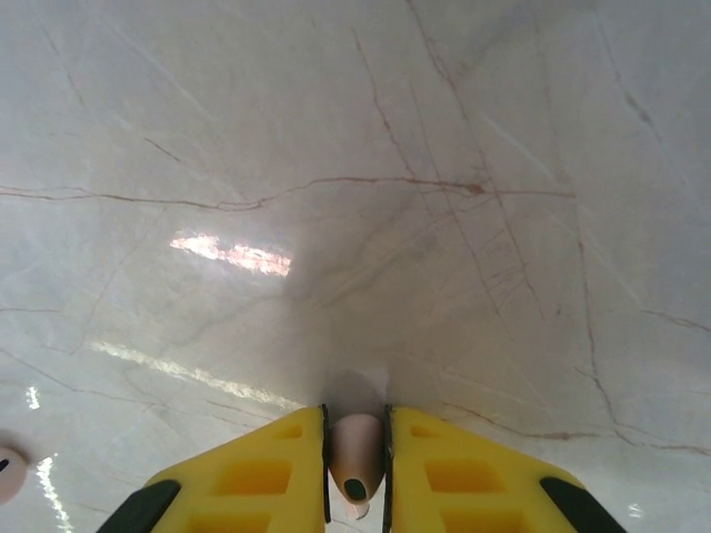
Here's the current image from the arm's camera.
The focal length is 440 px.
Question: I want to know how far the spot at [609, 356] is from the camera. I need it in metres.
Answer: 0.08 metres.

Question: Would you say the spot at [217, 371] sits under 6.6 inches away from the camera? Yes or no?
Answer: Yes.

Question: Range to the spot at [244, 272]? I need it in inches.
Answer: 3 inches.

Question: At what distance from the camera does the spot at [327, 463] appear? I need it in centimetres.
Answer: 8 centimetres.

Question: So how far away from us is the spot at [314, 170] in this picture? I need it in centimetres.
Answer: 7 centimetres.

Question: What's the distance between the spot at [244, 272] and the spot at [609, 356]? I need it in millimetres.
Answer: 67 millimetres.

